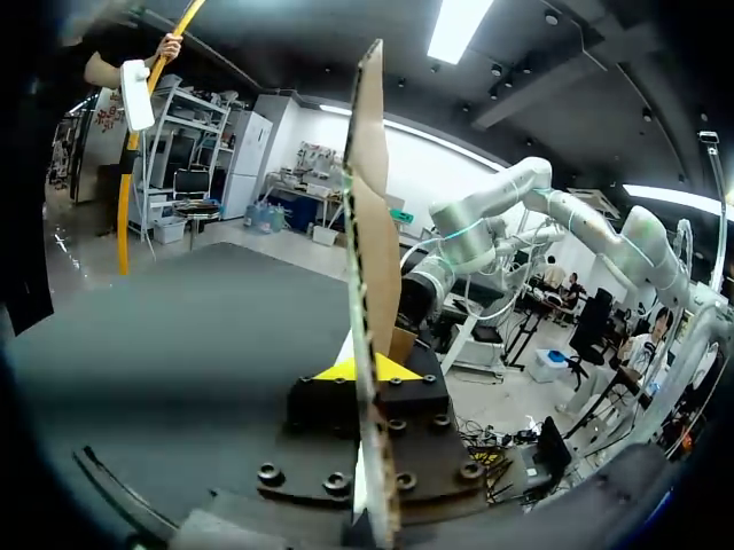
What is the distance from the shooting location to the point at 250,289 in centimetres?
48.7

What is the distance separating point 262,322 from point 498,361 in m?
1.913

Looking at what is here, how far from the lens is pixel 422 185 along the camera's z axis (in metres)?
4.434

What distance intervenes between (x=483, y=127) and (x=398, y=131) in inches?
65.12

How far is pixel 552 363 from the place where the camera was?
5.572 feet

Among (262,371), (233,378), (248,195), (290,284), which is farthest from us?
(248,195)

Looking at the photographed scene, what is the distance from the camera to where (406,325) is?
1.228 feet

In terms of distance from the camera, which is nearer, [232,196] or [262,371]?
[262,371]

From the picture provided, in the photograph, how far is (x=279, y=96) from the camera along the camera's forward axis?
3654 mm

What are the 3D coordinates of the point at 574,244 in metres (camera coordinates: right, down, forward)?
(4.837, -0.580, 4.182)

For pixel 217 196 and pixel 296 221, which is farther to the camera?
pixel 296 221

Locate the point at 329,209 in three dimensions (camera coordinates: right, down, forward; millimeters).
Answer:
(-713, -1091, 4266)

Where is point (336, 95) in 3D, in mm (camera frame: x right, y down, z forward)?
(-621, -3323, 3743)

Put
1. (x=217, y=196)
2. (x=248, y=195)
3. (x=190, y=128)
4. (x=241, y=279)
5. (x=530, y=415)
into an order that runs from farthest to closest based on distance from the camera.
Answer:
(x=248, y=195)
(x=217, y=196)
(x=190, y=128)
(x=530, y=415)
(x=241, y=279)

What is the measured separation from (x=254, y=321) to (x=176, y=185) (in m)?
1.620

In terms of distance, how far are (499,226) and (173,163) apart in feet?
11.310

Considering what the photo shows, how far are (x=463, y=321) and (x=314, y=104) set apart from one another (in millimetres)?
4855

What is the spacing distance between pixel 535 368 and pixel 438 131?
411.1 centimetres

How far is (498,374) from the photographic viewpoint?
1747 millimetres

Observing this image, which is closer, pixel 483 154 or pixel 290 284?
pixel 290 284

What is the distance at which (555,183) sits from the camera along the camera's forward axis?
3.988m

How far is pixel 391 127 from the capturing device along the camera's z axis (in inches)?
164.51

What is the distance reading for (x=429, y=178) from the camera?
4.393 metres
